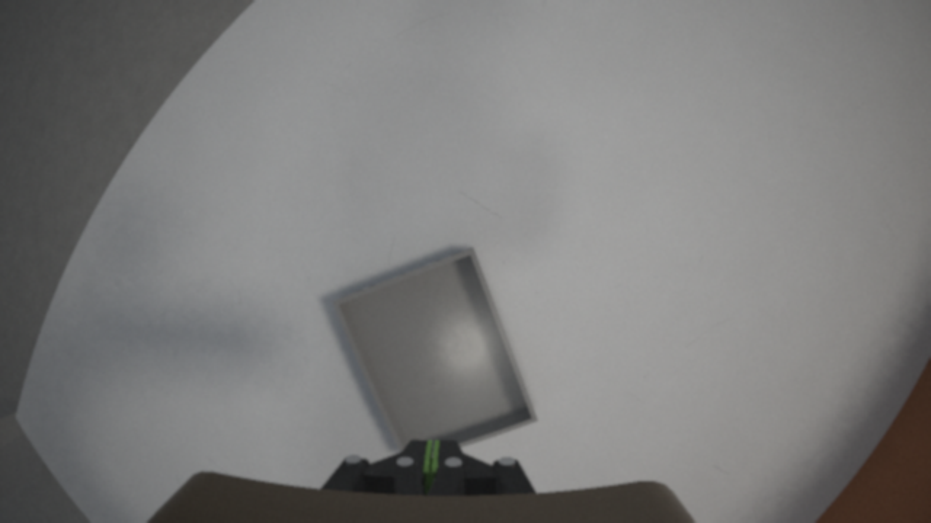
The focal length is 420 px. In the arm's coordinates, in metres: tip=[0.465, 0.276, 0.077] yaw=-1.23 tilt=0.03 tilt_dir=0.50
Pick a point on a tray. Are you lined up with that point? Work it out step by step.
Tray: pixel (437, 353)
Spot straight below the gripper: (450, 333)
Gap right in the picture ≈ -0.009 m
Gap up in the picture ≈ -0.016 m
Picture right, in the arm's axes = (cos(yaw), sin(yaw)) = (cos(-1.23), sin(-1.23)) = (0.334, -0.942)
Picture up, in the arm's axes = (-sin(yaw), cos(yaw)) = (0.942, 0.334)
Move = gap right × picture right + gap up × picture up = -0.009 × (0.334, -0.942) + (-0.016) × (0.942, 0.334) = (-0.018, 0.003) m
Goal = tip + move = (0.465, 0.276) + (-0.018, 0.003) = (0.447, 0.279) m
Length of the move = √((-0.018)² + 0.003²) = 0.018 m
Lined up (within 0.02 m)? 0.018 < 0.02, so yes
